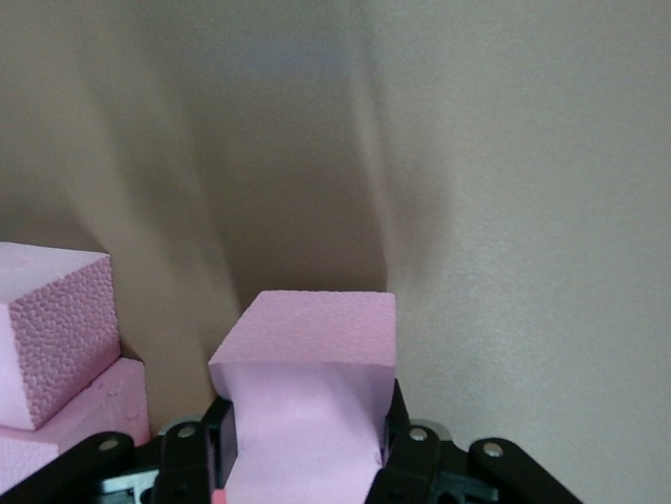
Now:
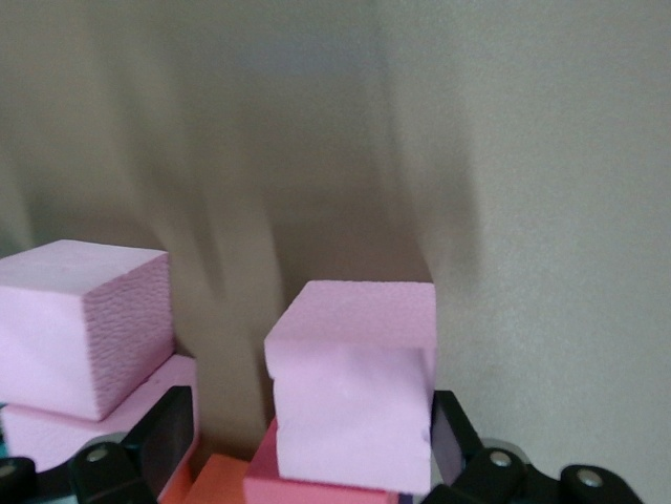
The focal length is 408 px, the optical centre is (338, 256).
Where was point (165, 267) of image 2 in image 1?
[107, 270]
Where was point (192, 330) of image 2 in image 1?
[139, 333]
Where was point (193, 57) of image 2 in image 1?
[134, 51]
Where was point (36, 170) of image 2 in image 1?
out of view
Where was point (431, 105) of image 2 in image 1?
[378, 110]
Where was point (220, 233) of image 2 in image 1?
[166, 235]
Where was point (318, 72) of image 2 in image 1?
[264, 73]
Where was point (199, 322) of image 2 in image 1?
[147, 325]
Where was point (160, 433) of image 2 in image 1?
on the gripper
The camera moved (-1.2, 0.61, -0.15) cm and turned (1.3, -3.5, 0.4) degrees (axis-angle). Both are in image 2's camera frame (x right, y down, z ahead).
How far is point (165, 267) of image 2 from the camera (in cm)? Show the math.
In image 1: (107, 270)
Lens distortion: small
Corrected for the turn = (107, 270) rotated by (-1.3, 3.5, -0.4) degrees = (139, 280)
Shift in x = 139 - 165 = -26 px
Pixels from centre = 139 - 338 = -199 px
Depth = (focal length * move right - pixels from centre * move ahead) / shift = (408 * (-1.2) - (-199) * (-0.15)) / (-26) = (-489.6 - 29.85) / (-26) = -519.45 / (-26) = 20.0 cm
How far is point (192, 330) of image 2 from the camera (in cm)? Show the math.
In image 1: (139, 333)
Lens distortion: small
Corrected for the turn = (139, 333) rotated by (-1.3, 3.5, -0.4) degrees = (169, 342)
Shift in x = 169 - 192 = -23 px
Pixels from centre = 169 - 338 = -169 px
Depth = (focal length * move right - pixels from centre * move ahead) / shift = (408 * (-1.2) - (-169) * (-0.15)) / (-23) = (-489.6 - 25.35) / (-23) = -514.95 / (-23) = 22.4 cm
